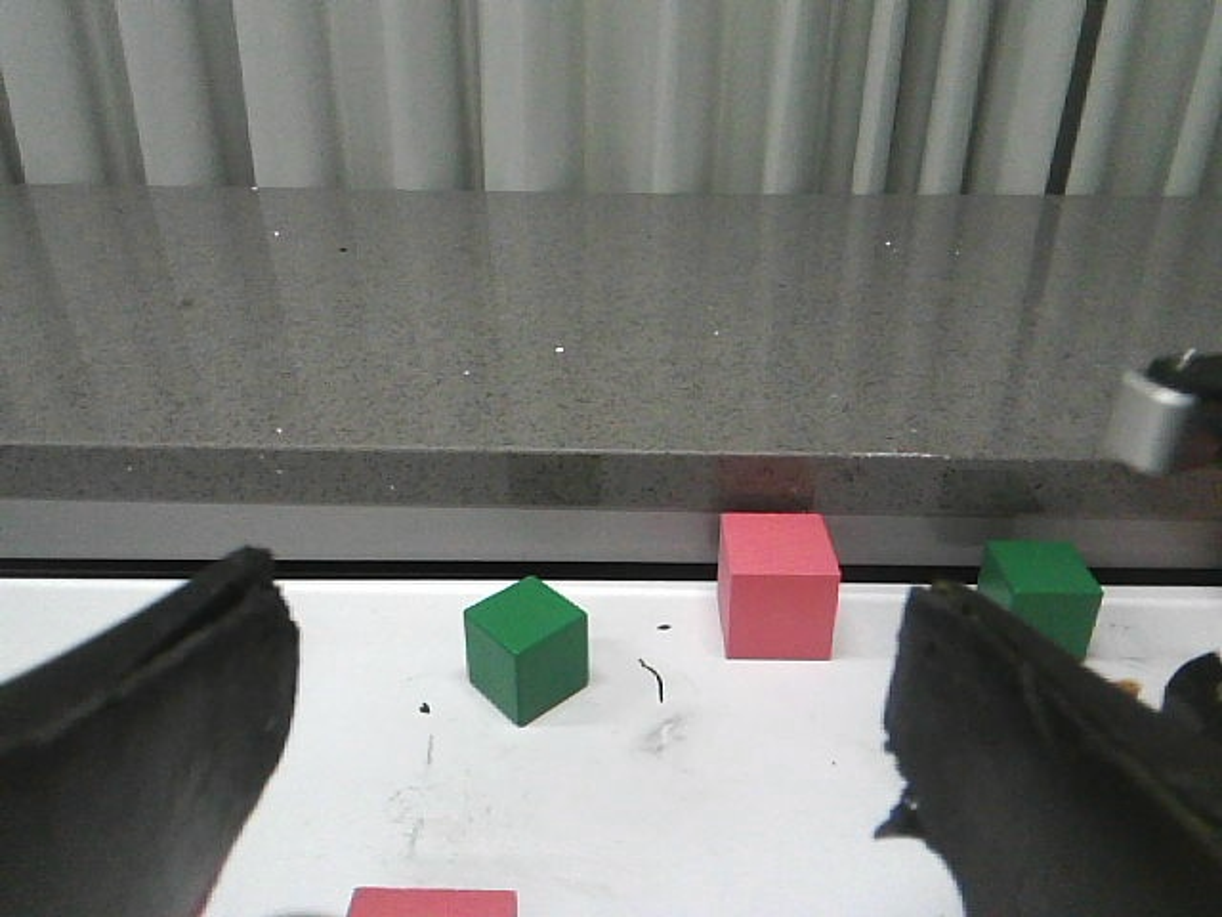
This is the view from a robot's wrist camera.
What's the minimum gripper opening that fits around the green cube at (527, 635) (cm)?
7.4 centimetres
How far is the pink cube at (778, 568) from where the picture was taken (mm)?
Depth: 509 millimetres.
